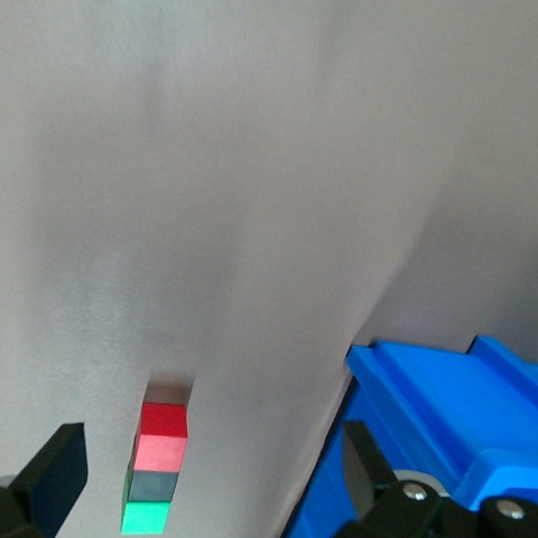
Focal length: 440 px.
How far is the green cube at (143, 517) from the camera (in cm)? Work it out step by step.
True span ~ 3.5 cm
Endpoints: (123, 517), (166, 518)
Apparent span = sqrt((166 - 123)**2 + (518 - 517)**2) = 43 px
Depth = focal length * true span / apparent span = 440 * 3.5 / 43 = 35.8 cm
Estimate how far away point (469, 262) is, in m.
0.346
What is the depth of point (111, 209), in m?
0.276
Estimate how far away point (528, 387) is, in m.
0.325
